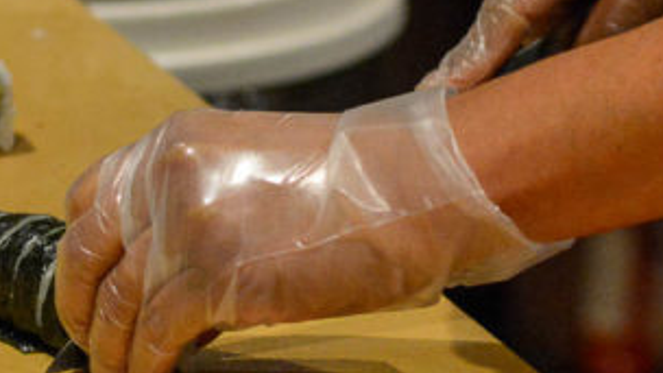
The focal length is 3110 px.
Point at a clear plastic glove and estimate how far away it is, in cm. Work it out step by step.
Pixel: (269, 232)
Edges: (55, 275), (483, 188)
Apparent span = sqrt((483 - 55)^2 + (275 - 188)^2) = 437 px
Physical span: about 16.4 cm
Depth = focal length * physical span / apparent span = 3110 * 16.4 / 437 = 116.7 cm
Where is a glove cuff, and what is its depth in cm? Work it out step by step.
Pixel: (443, 188)
Edges: (363, 107), (517, 273)
Apparent span = sqrt((517 - 363)^2 + (273 - 107)^2) = 226 px
Physical span: about 8.5 cm
Depth = focal length * physical span / apparent span = 3110 * 8.5 / 226 = 117.0 cm
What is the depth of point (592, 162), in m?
1.138
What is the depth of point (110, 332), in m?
1.181
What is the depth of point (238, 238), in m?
1.168
